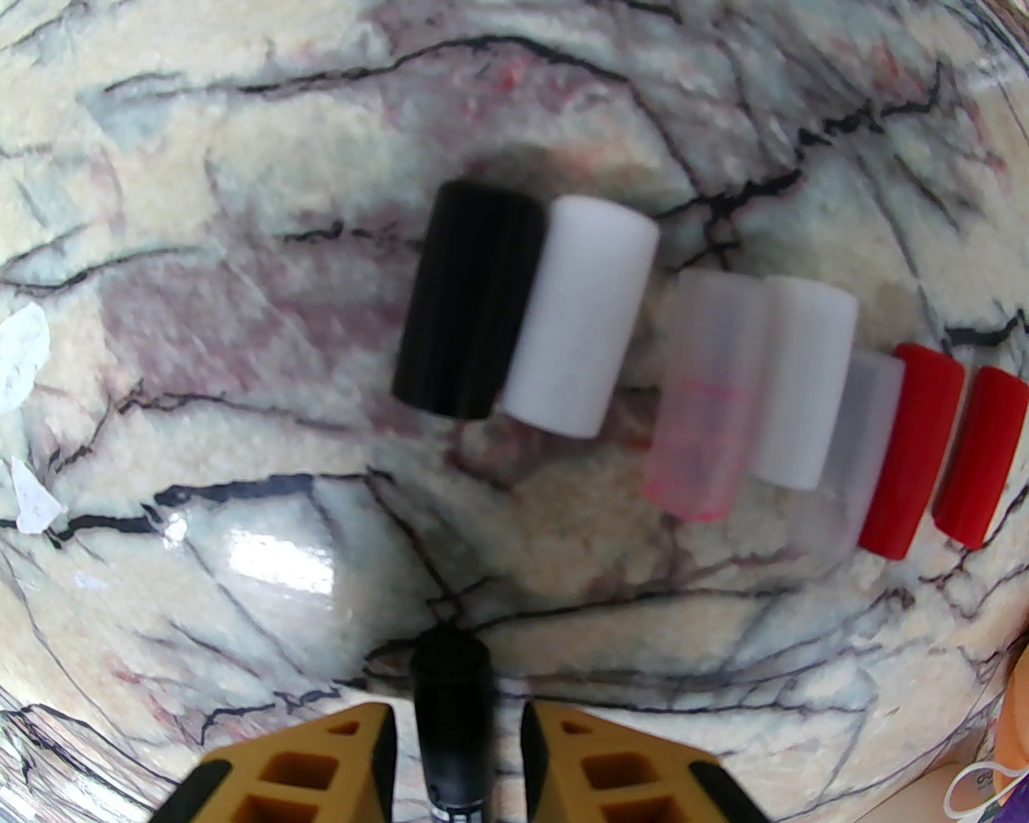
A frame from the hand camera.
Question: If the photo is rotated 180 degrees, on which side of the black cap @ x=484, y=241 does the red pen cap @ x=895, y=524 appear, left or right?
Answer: left

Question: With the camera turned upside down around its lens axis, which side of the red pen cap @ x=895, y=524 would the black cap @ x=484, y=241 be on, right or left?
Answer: right

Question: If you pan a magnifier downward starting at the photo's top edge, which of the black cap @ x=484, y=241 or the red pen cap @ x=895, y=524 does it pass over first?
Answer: the black cap

